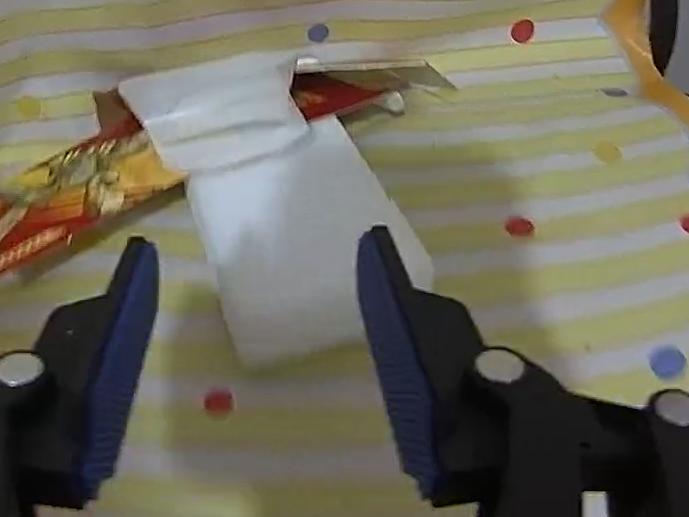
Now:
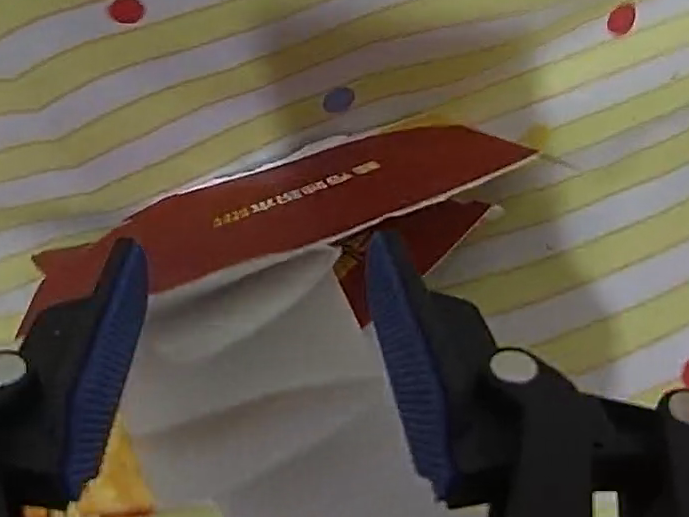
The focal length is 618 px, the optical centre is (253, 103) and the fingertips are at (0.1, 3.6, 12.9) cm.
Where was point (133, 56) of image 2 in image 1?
out of view
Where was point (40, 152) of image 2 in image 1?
[128, 12]
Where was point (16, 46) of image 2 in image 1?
out of view
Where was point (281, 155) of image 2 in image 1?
[274, 61]
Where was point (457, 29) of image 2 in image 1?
[400, 2]
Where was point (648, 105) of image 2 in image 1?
[529, 87]
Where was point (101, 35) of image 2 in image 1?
out of view
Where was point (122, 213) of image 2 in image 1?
[164, 73]
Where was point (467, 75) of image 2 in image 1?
[403, 37]
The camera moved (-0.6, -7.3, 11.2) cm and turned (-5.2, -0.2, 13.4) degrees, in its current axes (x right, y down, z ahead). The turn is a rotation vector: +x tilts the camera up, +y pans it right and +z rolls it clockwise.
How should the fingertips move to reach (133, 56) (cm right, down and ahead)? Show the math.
In image 1: out of view, so can't triangulate
Estimated depth ≈ 17.0 cm
Right of the camera = (x − centre x) × depth ÷ focal length = (133 − 253) × 17.0 ÷ 618 = -3.3 cm
Down from the camera = (y − centre y) × depth ÷ focal length = (56 − 103) × 17.0 ÷ 618 = -1.3 cm
From the fingertips = (right, down, depth) − fingertips = (-3.3, -1.3, 17.0) − (0.1, 3.6, 12.9) = (-3.4, -4.9, 4.1) cm
Between the fingers? no
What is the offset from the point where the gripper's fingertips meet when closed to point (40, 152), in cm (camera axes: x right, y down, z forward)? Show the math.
In image 1: (128, 12)
Lens distortion: small
Corrected for the turn = (128, 12) rotated by (5.2, 0.2, -13.4) degrees = (104, -14)
Parallax in y = -14 − 152 = -166 px
Pixels from centre = -14 − 103 = -117 px
Depth = (focal length × move down − pixels from centre × move ahead) ÷ parallax = (618 × (-7.3) − (-117) × 11.2) ÷ (-166) = (-4511.4 − (-1310.4)) ÷ (-166) = -3201 ÷ (-166) = 19.3 cm
Right of the camera ≈ -6.9 cm
Down from the camera ≈ 1.6 cm
From the fingertips = (right, down, depth) − fingertips = (-6.9, 1.6, 19.3) − (0.1, 3.6, 12.9) = (-7.0, -2.0, 6.4) cm
Between the fingers? no
